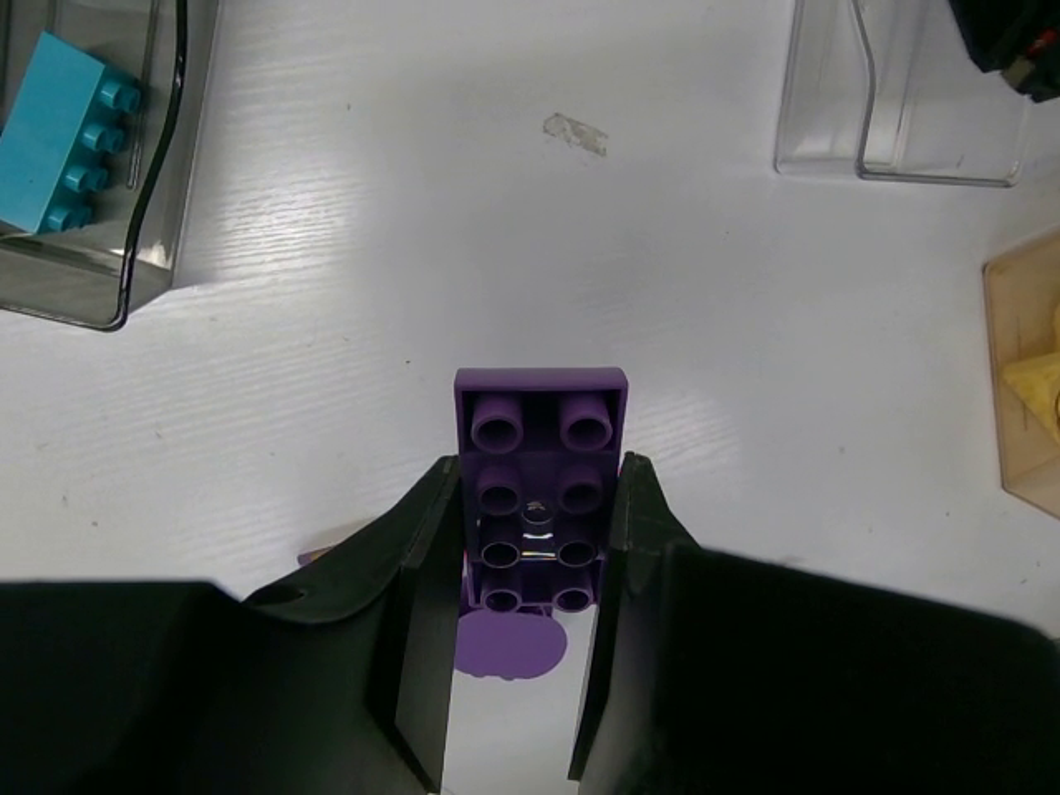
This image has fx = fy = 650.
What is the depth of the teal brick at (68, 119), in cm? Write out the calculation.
Actual span ~ 6.4 cm
Endpoints: (21, 231), (95, 57)
Span in the image = sqrt((95 - 21)**2 + (231 - 57)**2) = 189 px
Depth = focal length * actual span / span in the image = 650 * 6.4 / 189 = 22.0 cm
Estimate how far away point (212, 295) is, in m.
0.273
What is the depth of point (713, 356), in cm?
33.2
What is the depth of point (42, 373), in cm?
26.7
